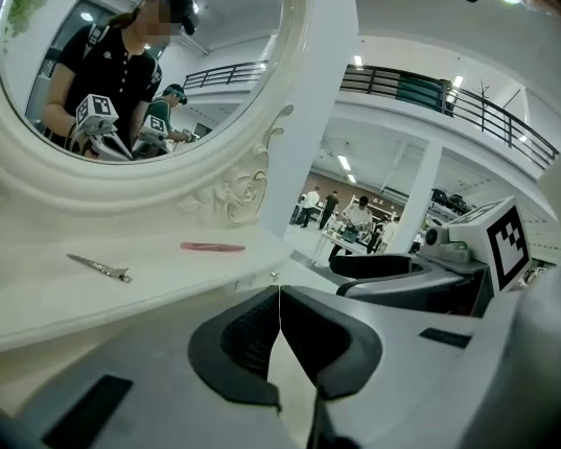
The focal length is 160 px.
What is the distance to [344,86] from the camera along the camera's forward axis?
6.942ft

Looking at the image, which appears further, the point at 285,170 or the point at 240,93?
the point at 240,93

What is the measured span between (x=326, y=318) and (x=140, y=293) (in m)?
0.165

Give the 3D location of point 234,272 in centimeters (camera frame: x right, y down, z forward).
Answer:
(-6.5, 6.9, 21.9)

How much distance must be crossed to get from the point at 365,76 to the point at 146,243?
3.592m

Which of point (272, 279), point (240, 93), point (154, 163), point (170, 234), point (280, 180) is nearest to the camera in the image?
point (154, 163)

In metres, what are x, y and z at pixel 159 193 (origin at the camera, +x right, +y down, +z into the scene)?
(-0.159, -0.038, 0.172)

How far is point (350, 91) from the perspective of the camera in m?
2.087

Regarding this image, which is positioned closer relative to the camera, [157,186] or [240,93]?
[157,186]

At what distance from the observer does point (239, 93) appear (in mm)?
2637

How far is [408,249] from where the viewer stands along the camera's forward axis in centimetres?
184.6

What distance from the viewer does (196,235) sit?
25.9cm

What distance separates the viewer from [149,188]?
157 millimetres

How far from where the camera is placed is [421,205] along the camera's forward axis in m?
1.712

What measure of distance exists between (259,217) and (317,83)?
0.481 metres

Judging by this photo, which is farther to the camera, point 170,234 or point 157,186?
point 170,234

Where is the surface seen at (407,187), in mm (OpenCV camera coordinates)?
(3404, -920, 3490)

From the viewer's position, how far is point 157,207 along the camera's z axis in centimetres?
18.6

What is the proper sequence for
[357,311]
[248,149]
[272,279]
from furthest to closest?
[272,279], [248,149], [357,311]

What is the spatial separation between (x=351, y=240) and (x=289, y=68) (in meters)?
2.795

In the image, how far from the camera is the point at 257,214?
0.406 meters

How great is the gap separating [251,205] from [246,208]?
0.018m

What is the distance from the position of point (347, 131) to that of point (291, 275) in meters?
3.231
